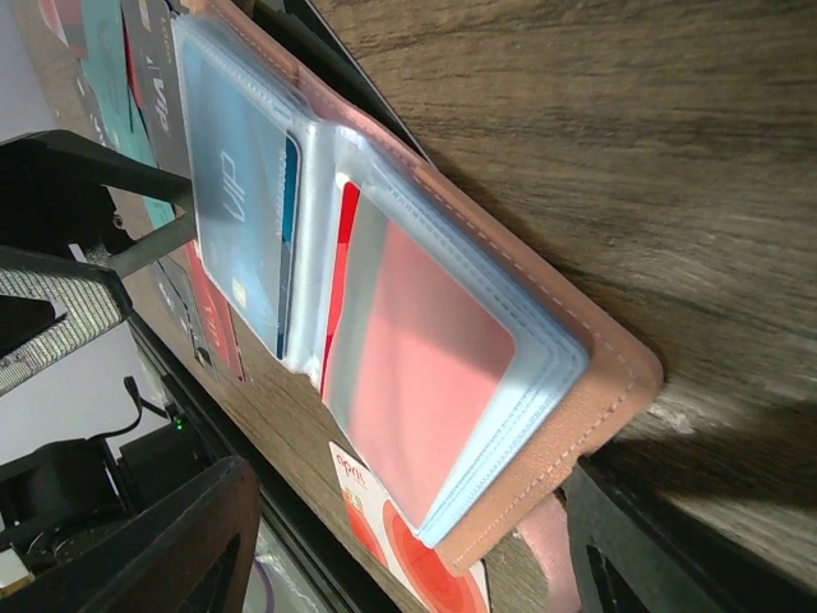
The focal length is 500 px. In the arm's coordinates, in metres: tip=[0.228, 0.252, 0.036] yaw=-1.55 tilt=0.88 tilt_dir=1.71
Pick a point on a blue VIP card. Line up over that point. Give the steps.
Blue VIP card: at (245, 158)
Spot straight below the gripper: (477, 444)
Error right in the picture ≈ -0.080 m
Error up in the picture ≈ 0.046 m
Picture right, in the arm's axes = (cos(yaw), sin(yaw)) = (cos(-1.55), sin(-1.55)) = (0.021, -1.000)
Picture up, in the arm's axes = (-sin(yaw), cos(yaw)) = (1.000, 0.021)
Move = error right × picture right + error up × picture up = -0.080 × (0.021, -1.000) + 0.046 × (1.000, 0.021) = (0.044, 0.081) m
Goal = tip + move = (0.228, 0.252) + (0.044, 0.081) = (0.272, 0.333) m
Length of the move = √(0.044² + 0.081²) = 0.092 m
Lined up already (within 0.02 m)? 0.092 ≥ 0.02, so no
